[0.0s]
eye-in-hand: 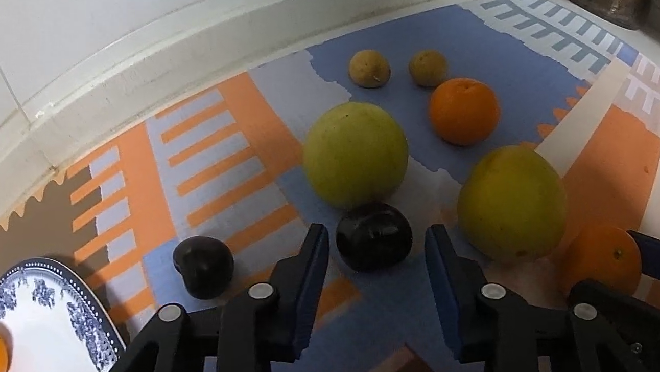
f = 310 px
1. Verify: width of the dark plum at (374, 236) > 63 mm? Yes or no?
No
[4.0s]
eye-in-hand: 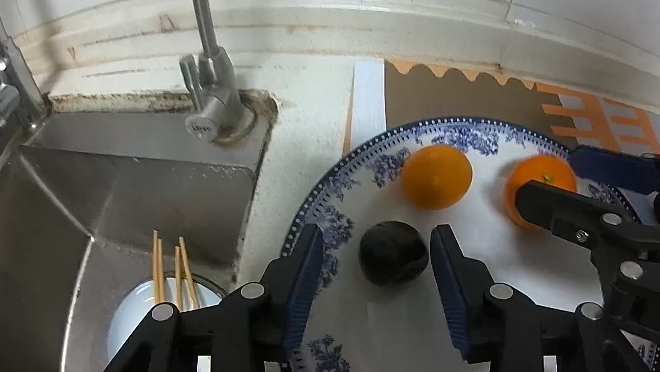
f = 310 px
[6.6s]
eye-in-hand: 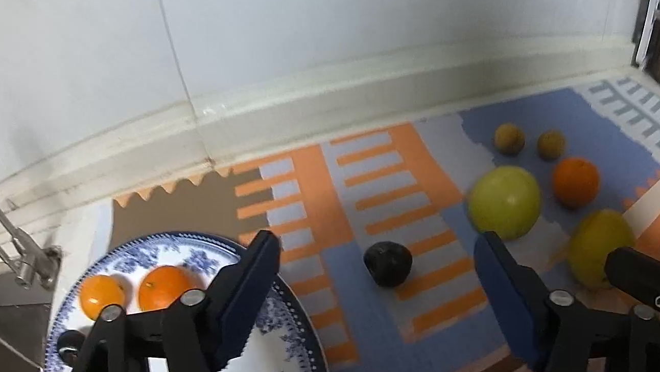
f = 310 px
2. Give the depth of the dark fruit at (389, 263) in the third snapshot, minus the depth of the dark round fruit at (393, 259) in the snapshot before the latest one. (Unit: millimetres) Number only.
50
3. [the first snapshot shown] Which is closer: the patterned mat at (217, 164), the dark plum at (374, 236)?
dark plum
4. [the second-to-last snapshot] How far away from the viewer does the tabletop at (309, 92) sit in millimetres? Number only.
216
